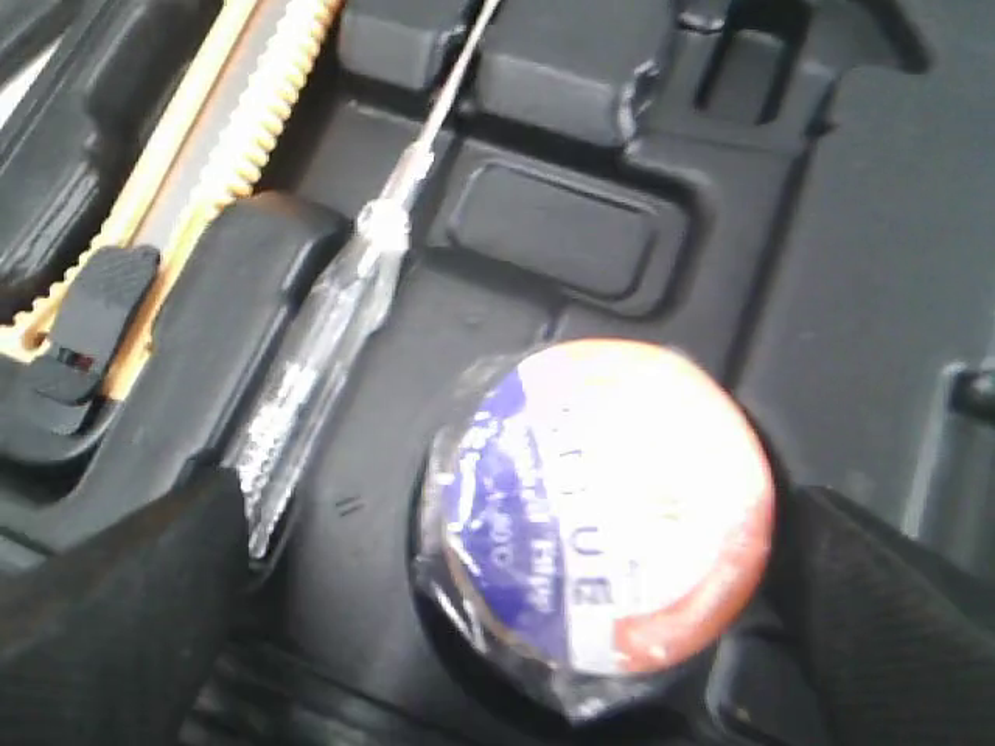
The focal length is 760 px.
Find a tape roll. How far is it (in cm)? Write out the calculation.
Location: (599, 498)
Opposite edges: (464, 635), (716, 383)
Span in the image = sqrt((716 - 464)^2 + (635 - 383)^2) = 356 px
Actual span ≈ 5.2 cm
Depth = focal length * actual span / span in the image = 760 * 5.2 / 356 = 11.1 cm
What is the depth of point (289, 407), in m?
0.138
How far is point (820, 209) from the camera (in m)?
0.144
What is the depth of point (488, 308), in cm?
14.1
